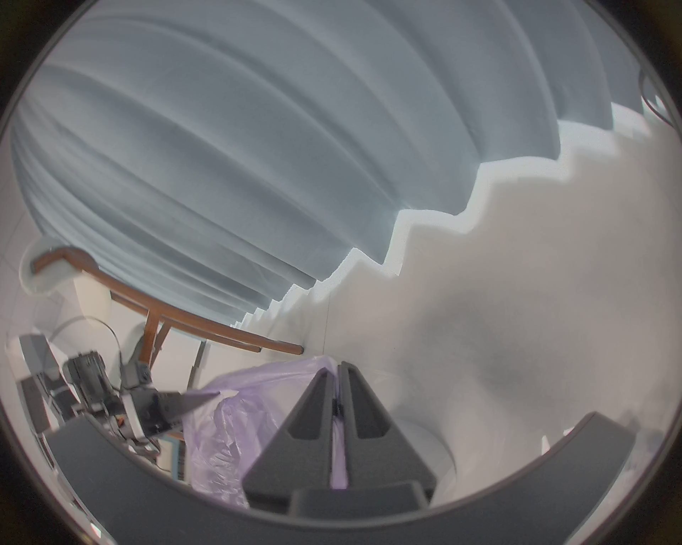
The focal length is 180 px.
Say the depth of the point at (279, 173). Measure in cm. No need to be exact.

The point at (279, 173) sits about 25 cm away.

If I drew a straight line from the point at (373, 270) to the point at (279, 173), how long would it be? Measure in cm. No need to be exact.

That's roughly 29 cm.

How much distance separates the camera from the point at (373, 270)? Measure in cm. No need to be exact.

Close to 44 cm.

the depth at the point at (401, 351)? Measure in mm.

I'd say 289 mm.

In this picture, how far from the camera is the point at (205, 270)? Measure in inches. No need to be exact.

Maybe 23 in.

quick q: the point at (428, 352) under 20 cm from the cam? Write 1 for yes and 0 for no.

0

